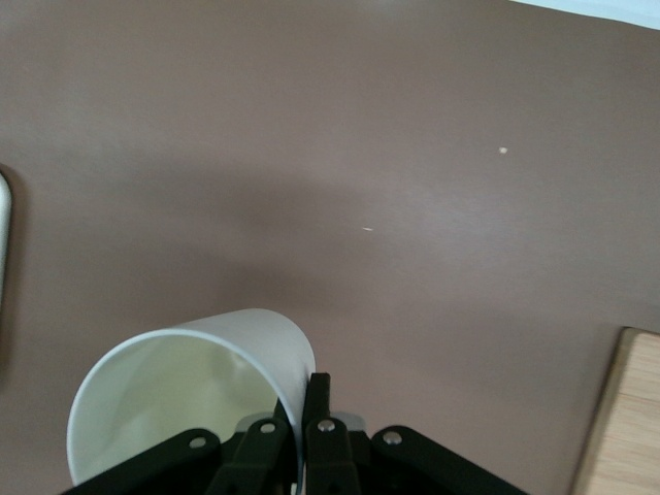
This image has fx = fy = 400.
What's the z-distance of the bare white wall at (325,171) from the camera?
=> The camera can't see the bare white wall from here.
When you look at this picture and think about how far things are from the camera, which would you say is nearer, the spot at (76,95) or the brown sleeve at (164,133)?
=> I can't find the brown sleeve in this picture.
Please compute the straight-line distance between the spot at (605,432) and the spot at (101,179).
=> 18.8 inches
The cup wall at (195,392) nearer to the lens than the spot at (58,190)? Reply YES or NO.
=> YES
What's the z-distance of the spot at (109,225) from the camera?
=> 13.6 inches
